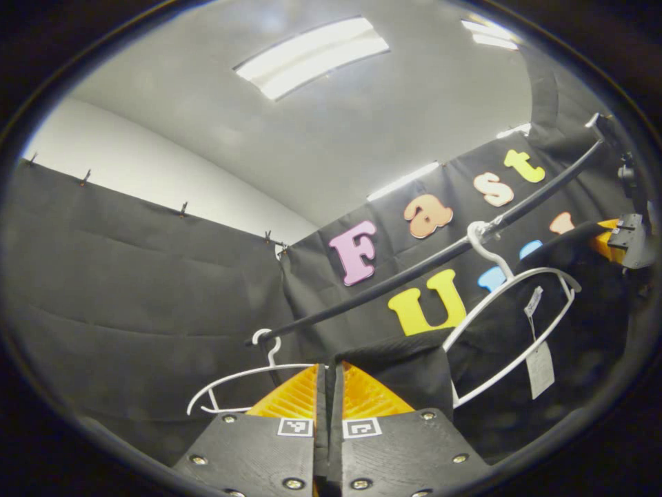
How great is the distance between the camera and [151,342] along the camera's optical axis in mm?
497

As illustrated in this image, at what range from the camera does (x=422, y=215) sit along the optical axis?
102.2cm

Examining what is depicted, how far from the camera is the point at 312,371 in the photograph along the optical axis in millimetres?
118

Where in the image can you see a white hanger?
[511,276]

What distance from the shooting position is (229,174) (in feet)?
6.685

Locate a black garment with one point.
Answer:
(507, 331)

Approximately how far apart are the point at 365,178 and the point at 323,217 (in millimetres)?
907

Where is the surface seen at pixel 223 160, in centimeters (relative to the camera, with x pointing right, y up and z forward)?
(-112.5, 105.9, 196.3)

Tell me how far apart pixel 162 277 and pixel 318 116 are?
1.914 metres

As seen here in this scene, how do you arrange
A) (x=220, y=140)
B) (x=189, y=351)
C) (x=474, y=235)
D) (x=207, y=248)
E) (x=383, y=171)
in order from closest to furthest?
(x=474, y=235)
(x=189, y=351)
(x=207, y=248)
(x=220, y=140)
(x=383, y=171)

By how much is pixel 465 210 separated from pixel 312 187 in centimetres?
198.5

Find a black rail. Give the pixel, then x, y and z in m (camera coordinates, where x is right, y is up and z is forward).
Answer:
(412, 271), at (0.122, -0.039, 0.313)

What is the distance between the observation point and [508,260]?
66.3cm

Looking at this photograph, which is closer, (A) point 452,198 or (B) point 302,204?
(A) point 452,198

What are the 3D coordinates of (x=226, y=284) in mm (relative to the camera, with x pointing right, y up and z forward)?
(-512, -197, 984)

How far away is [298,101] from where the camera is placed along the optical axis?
153.4 cm

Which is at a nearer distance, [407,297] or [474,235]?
[474,235]

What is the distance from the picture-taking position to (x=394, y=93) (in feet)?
4.825

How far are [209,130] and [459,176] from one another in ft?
6.933

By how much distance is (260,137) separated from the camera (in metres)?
1.818
